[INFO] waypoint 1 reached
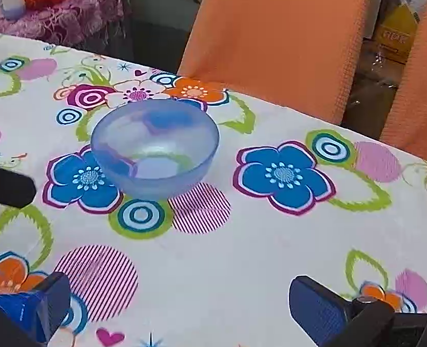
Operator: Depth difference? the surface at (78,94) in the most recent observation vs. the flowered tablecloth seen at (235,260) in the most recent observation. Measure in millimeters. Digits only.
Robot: 140
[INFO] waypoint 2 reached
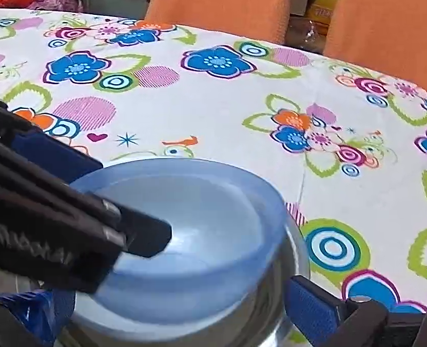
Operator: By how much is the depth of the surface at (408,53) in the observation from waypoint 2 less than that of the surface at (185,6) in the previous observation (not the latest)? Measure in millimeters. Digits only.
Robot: 637
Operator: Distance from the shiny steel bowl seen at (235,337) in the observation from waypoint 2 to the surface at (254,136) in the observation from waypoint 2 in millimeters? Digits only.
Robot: 224
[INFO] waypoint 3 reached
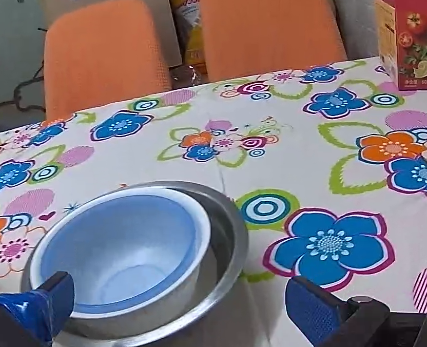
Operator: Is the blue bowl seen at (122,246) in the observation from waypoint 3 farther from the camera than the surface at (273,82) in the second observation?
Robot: no
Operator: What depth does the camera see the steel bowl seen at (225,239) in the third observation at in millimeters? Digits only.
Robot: 224
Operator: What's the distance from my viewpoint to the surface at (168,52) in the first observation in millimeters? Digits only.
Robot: 1617
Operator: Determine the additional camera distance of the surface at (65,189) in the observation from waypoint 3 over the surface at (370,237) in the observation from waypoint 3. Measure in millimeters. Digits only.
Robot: 138
